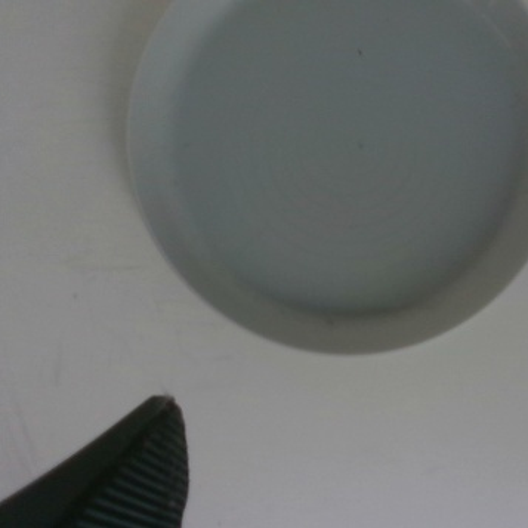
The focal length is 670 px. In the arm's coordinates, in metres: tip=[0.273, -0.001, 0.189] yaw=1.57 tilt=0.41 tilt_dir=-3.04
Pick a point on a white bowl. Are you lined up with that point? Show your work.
White bowl: pixel (346, 123)
Going straight down, the gripper lands at: (387, 358)
Error right in the picture ≈ -0.019 m
Error up in the picture ≈ 0.105 m
Picture right, in the arm's axes = (cos(yaw), sin(yaw)) = (cos(1.57), sin(1.57)) = (0.001, 1.000)
Picture up, in the arm's axes = (-sin(yaw), cos(yaw)) = (-1.000, 0.001)
Move = error right × picture right + error up × picture up = -0.019 × (0.001, 1.000) + 0.105 × (-1.000, 0.001) = (-0.105, -0.019) m
Goal = tip + move = (0.273, -0.001) + (-0.105, -0.019) = (0.168, -0.020) m
Distance to move = √((-0.105)² + (-0.019)²) = 0.107 m
Lined up (within 0.02 m)? 0.107 ≥ 0.02, so no
